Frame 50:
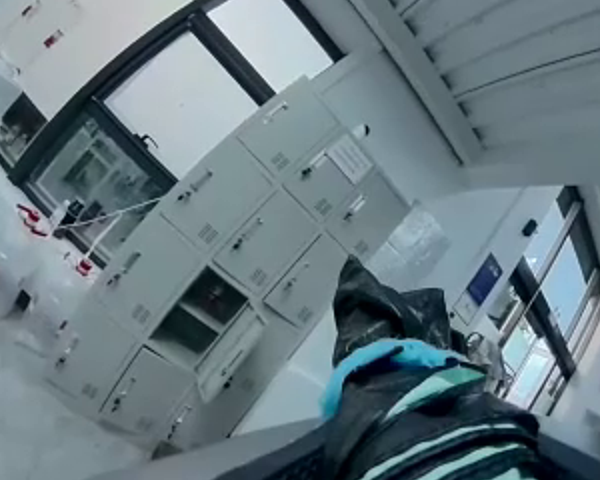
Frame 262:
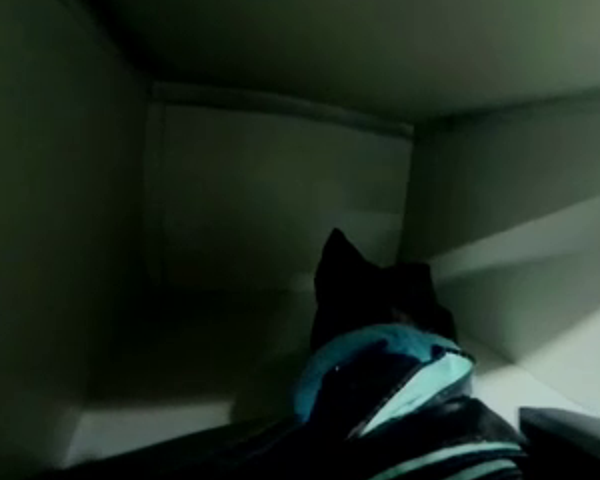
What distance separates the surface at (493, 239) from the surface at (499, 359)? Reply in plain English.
The distance of the surface at (493, 239) from the surface at (499, 359) is about 11 cm.
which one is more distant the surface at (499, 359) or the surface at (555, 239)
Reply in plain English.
Between the surface at (499, 359) and the surface at (555, 239), the one lying at greater depth is the surface at (499, 359).
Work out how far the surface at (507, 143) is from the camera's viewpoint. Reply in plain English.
The depth of the surface at (507, 143) is 21 cm.
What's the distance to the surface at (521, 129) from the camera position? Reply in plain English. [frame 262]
Looking through the camera, the surface at (521, 129) is about 20 cm away.
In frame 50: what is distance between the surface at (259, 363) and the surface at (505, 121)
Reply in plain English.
Taking depth into account, the surface at (259, 363) and the surface at (505, 121) are 223 cm apart.
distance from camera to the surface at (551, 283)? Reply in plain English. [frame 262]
The surface at (551, 283) has a depth from the camera of 17 cm.
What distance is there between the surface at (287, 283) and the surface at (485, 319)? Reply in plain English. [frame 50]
The estimated distance from the surface at (485, 319) to the surface at (287, 283) is 222 cm.
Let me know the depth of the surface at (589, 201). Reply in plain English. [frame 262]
Relative to the camera, the surface at (589, 201) sits at a depth of 14 cm.
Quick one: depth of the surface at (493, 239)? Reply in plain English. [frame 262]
The image puts the surface at (493, 239) at a depth of 23 cm.
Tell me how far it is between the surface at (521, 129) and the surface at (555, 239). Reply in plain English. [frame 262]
distance from the surface at (521, 129) to the surface at (555, 239) is roughly 10 cm
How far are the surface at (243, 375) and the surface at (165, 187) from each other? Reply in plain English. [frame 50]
In the real scene, the surface at (243, 375) and the surface at (165, 187) are separated by 123 cm, point to point.
